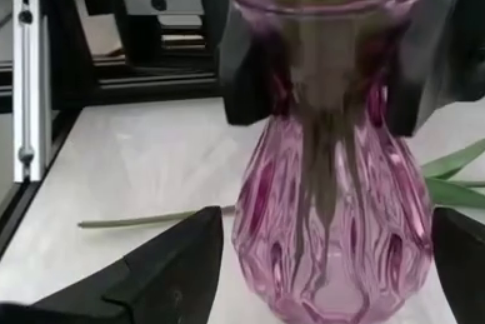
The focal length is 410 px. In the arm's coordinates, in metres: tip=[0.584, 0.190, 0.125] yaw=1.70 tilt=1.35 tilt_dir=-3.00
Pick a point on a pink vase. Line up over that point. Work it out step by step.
Pink vase: at (330, 192)
Going straight down, the gripper lands at: (328, 225)
Gap right in the picture ≈ -0.001 m
Gap up in the picture ≈ -0.011 m (as if seen from straight overhead; perspective puts the point's pixel above the landing spot)
Picture right, in the arm's axes = (cos(yaw), sin(yaw)) = (cos(1.70), sin(1.70)) = (-0.129, 0.992)
Picture up, in the arm's axes = (-sin(yaw), cos(yaw)) = (-0.992, -0.129)
Move = gap right × picture right + gap up × picture up = -0.001 × (-0.129, 0.992) + (-0.011) × (-0.992, -0.129) = (0.011, 0.000) m
New position = tip + move = (0.584, 0.190) + (0.011, 0.000) = (0.595, 0.190) m
Length of the move = √(0.011² + 0.000²) = 0.011 m
Lined up before moving (within 0.02 m)? 0.011 < 0.02, so yes
